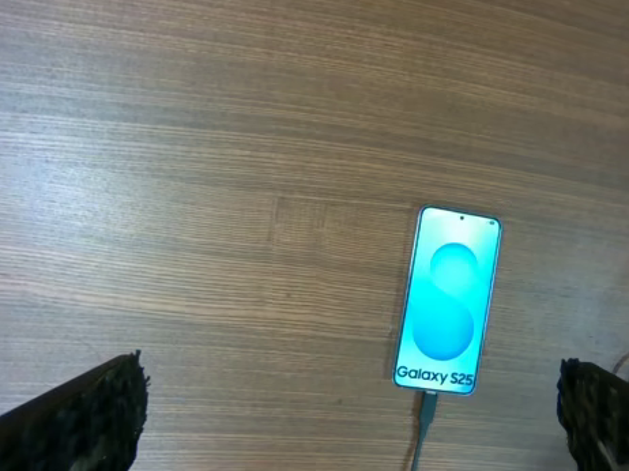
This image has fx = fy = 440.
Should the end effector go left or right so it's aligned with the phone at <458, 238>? right
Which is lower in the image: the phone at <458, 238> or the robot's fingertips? the robot's fingertips
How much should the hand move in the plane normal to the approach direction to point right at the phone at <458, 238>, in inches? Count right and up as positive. (3.1, -3.7)
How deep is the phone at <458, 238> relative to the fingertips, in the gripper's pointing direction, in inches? 9.7
